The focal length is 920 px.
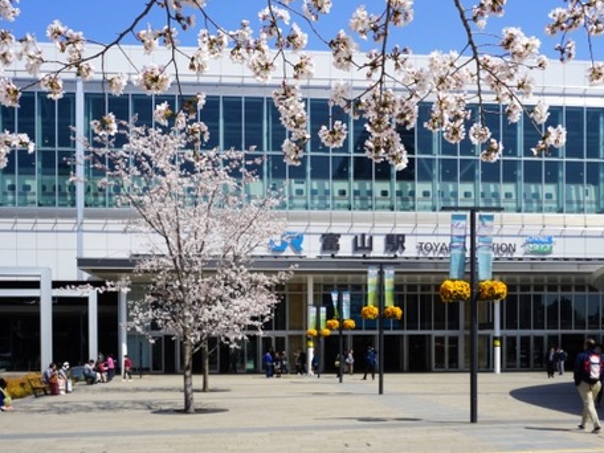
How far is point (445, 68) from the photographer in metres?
8.21

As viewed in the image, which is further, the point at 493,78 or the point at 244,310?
the point at 244,310

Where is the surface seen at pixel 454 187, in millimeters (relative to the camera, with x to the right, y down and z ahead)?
(8380, -2140, 50457)

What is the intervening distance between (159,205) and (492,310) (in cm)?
2791

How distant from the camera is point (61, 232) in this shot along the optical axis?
1919 inches

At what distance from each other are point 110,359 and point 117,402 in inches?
592

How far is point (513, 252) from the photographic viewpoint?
50.0 meters

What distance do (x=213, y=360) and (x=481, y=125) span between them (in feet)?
138

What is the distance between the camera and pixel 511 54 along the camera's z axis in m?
7.53

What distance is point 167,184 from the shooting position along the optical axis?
27375 millimetres

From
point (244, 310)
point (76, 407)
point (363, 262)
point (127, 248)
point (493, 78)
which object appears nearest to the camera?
point (493, 78)

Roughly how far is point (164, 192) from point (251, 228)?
6526 millimetres

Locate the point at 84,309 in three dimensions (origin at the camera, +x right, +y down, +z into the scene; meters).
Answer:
(-12.71, 4.83, 54.04)

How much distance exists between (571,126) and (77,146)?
26.7m

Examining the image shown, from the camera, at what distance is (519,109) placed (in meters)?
7.57

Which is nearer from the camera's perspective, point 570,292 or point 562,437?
point 562,437

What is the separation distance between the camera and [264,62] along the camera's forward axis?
7.54m

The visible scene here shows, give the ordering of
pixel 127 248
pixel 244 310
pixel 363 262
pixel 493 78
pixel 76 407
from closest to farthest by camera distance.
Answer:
1. pixel 493 78
2. pixel 76 407
3. pixel 244 310
4. pixel 363 262
5. pixel 127 248

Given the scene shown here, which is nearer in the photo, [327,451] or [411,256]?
[327,451]

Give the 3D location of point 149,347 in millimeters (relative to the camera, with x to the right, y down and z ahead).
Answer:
(-8093, 6414, 48924)

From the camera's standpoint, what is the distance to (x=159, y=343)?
4914 centimetres

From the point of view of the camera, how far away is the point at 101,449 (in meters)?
16.3

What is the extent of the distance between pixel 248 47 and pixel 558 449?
1043 centimetres
